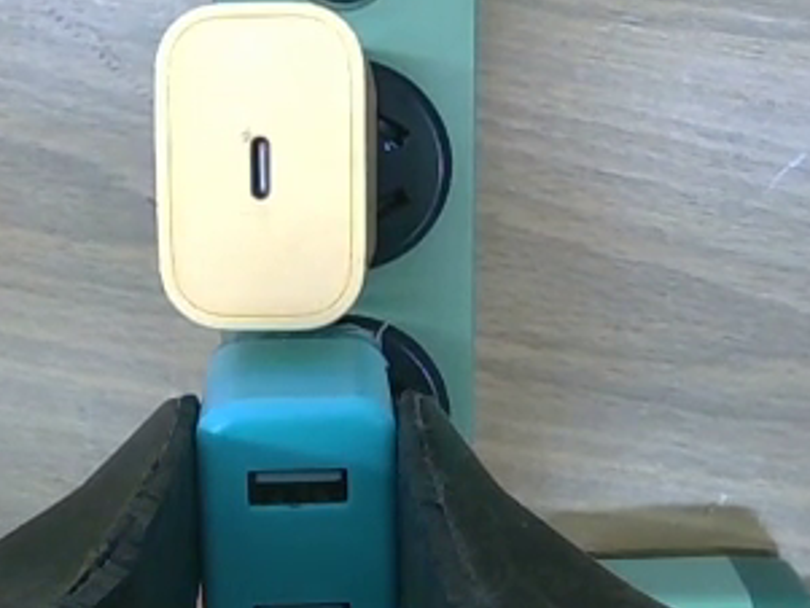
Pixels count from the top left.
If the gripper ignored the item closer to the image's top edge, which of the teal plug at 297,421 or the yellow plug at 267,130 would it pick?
the teal plug
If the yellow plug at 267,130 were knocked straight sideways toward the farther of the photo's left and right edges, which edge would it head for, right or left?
right
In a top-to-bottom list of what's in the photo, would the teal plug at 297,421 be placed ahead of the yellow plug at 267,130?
no
